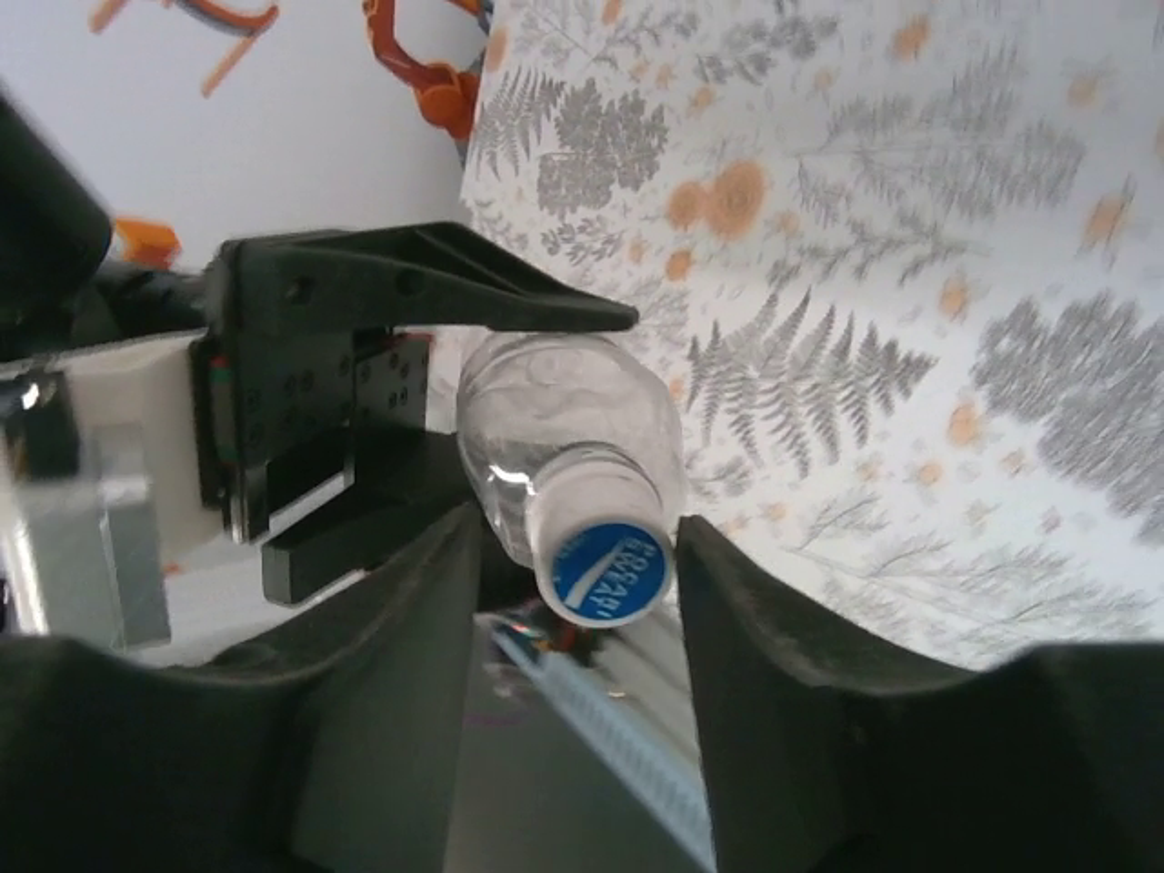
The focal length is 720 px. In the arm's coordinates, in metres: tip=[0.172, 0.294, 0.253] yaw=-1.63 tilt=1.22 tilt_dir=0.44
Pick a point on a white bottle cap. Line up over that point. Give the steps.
White bottle cap: at (604, 555)
Going straight down, the gripper lands at: (577, 525)
Gap right in the picture ≈ 0.005 m
Gap up in the picture ≈ -0.006 m
Picture right, in the arm's axes = (cos(yaw), sin(yaw)) = (cos(-1.63), sin(-1.63)) = (-0.059, -0.998)
Picture up, in the arm's axes = (-sin(yaw), cos(yaw)) = (0.998, -0.059)
Move = gap right × picture right + gap up × picture up = 0.005 × (-0.059, -0.998) + (-0.006) × (0.998, -0.059) = (-0.006, -0.005) m
Goal = tip + move = (0.172, 0.294) + (-0.006, -0.005) = (0.166, 0.289) m
Length of the move = √((-0.006)² + (-0.005)²) = 0.008 m
Already lined up (within 0.02 m)? 0.008 < 0.02, so yes
